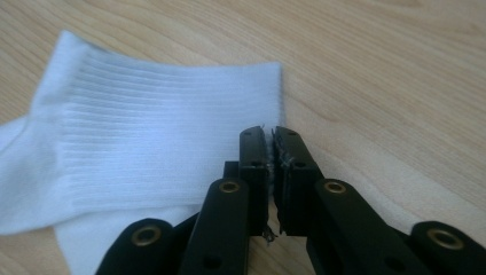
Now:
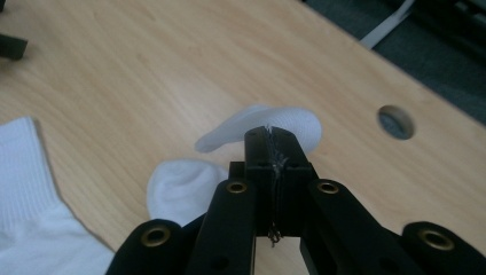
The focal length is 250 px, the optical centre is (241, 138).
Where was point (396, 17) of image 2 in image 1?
out of view
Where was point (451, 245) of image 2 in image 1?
on the gripper
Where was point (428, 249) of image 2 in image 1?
on the gripper
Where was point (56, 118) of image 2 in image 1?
out of view
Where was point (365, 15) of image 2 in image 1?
out of view
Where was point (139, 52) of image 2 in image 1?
out of view
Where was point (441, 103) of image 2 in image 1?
out of view
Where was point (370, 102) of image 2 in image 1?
out of view
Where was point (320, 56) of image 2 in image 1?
out of view
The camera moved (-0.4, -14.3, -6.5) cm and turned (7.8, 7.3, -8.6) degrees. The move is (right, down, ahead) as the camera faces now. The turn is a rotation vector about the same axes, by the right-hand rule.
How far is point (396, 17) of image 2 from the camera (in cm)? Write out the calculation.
In image 1: out of view, so can't triangulate
Estimated depth ≈ 151.5 cm
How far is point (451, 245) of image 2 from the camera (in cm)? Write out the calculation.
In image 1: it moves with the camera, so can't triangulate
Estimated depth ≈ 5.5 cm
